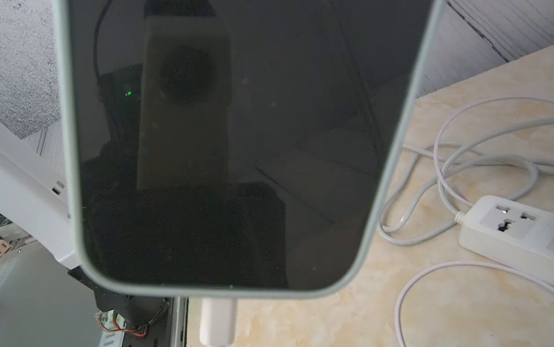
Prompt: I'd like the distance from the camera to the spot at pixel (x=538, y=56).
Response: roughly 21.9 in

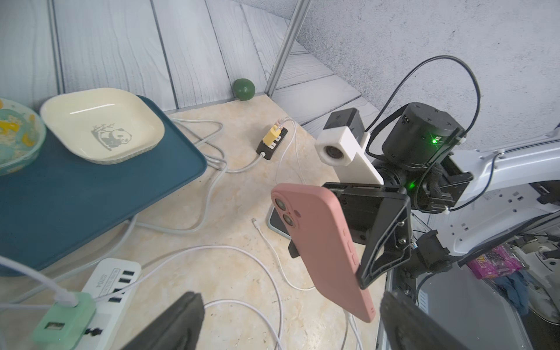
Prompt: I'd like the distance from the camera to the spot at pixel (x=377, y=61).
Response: roughly 25.3 in

